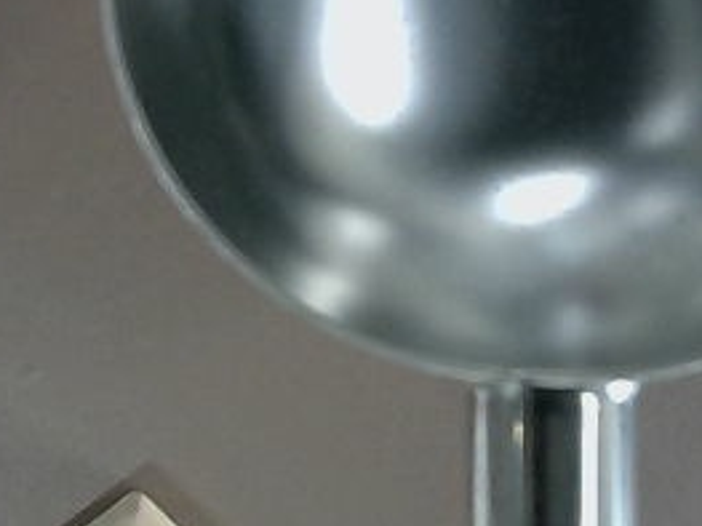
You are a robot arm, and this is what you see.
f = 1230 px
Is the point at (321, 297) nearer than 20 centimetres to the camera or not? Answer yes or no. Yes.
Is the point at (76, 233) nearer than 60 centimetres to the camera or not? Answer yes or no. Yes.
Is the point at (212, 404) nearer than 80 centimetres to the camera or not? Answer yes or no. Yes.
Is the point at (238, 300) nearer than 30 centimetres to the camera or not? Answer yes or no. No.
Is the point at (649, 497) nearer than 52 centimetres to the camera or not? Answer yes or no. Yes.
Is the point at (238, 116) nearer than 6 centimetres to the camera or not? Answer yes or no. No.
